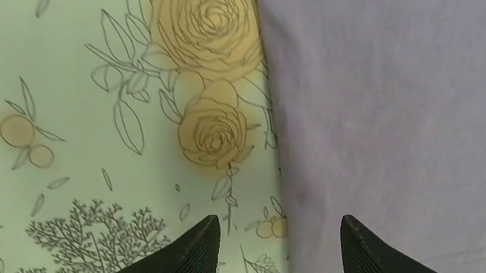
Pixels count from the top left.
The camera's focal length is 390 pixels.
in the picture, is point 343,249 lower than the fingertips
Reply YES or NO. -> YES.
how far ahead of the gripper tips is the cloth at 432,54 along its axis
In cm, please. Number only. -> 5.7
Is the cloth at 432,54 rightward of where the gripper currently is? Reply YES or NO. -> YES.
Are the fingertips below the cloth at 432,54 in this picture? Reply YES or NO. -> YES.
